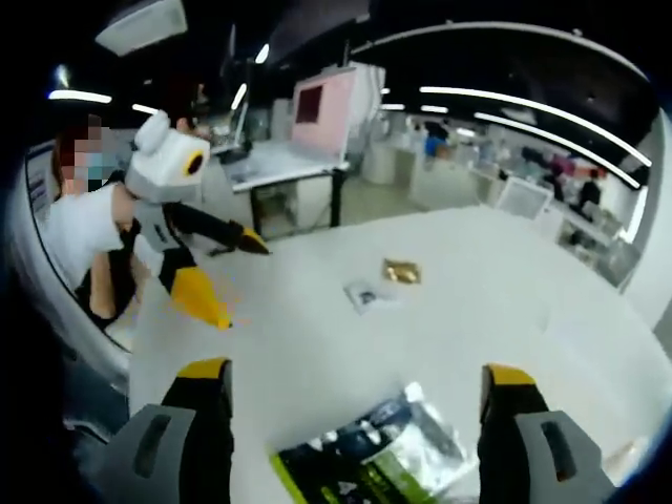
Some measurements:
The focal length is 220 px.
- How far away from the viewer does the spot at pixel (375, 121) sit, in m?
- 3.226 m.
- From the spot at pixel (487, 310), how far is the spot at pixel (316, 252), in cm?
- 31.4 cm.
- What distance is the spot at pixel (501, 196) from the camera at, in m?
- 1.236 m.
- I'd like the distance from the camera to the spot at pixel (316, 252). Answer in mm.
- 407 mm.
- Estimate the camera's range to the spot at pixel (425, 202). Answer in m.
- 2.611 m.
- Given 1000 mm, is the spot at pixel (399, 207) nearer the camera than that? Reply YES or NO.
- NO.
